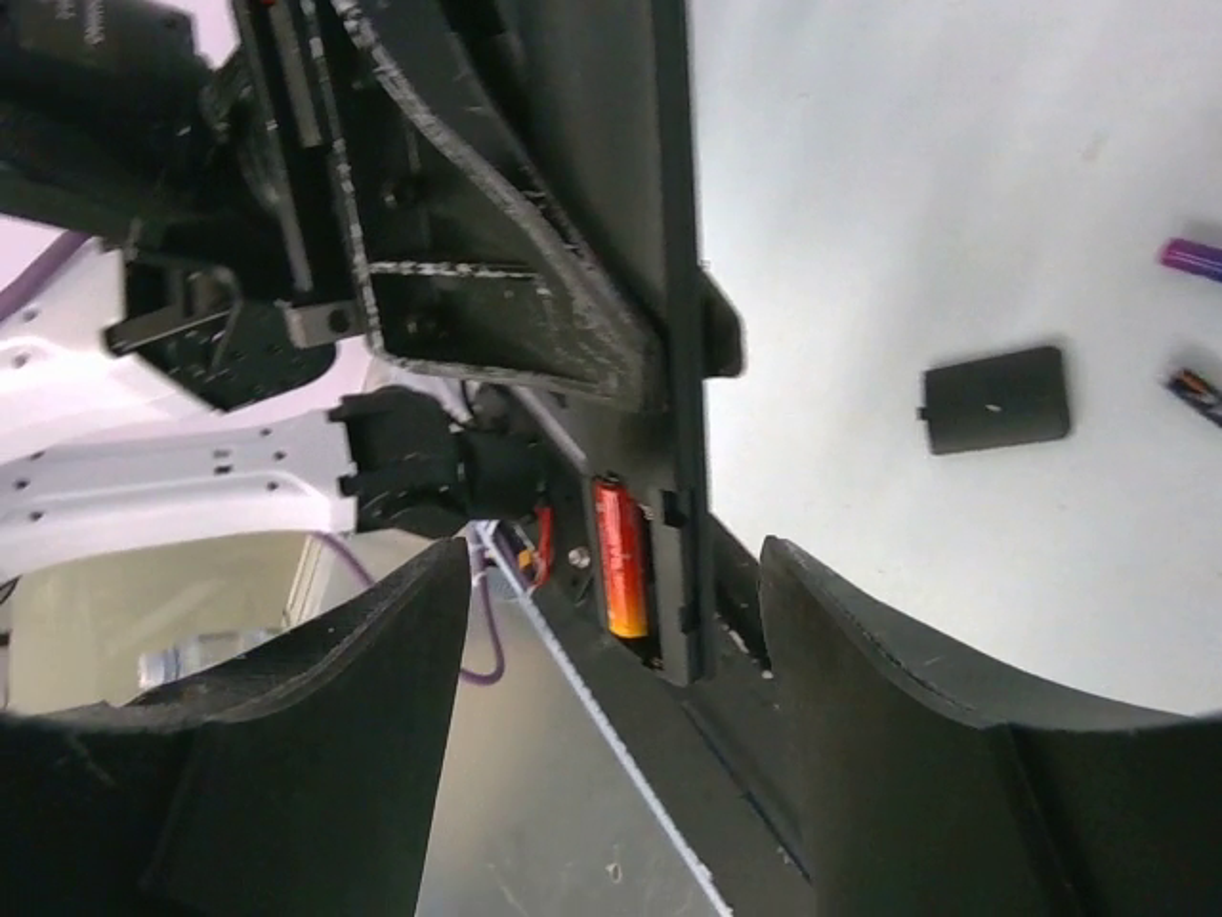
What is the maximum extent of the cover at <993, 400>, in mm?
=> Estimated 58 millimeters.
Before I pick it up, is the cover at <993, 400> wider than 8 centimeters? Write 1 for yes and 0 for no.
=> 0
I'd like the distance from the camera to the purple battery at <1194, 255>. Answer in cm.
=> Roughly 25.4 centimeters from the viewpoint.
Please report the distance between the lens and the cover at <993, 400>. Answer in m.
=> Roughly 0.305 meters from the viewpoint.
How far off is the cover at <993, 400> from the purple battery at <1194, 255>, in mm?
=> Roughly 81 millimeters in a straight line.
